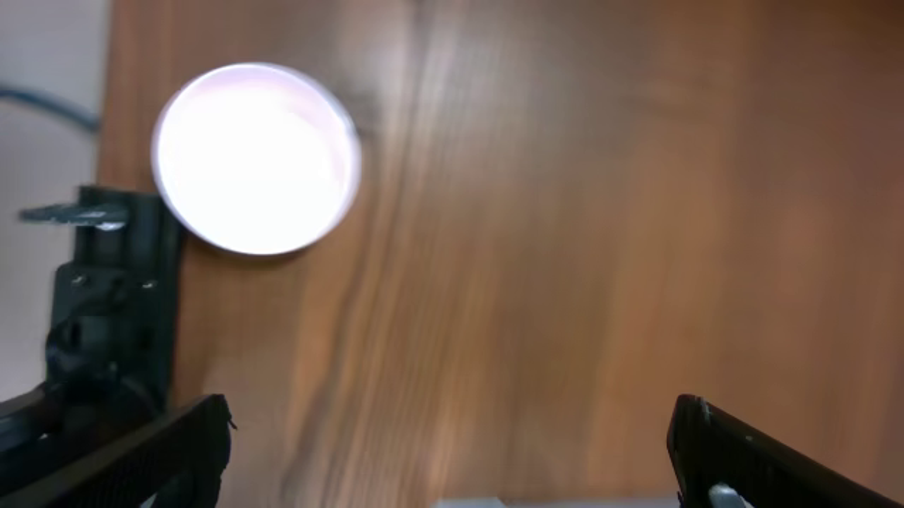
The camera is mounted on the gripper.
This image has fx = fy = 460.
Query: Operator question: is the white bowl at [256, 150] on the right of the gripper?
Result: No
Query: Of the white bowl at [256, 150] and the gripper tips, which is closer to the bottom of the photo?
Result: The gripper tips.
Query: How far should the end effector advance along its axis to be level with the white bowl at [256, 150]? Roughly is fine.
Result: 26 cm.
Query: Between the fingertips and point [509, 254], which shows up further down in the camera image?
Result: The fingertips.
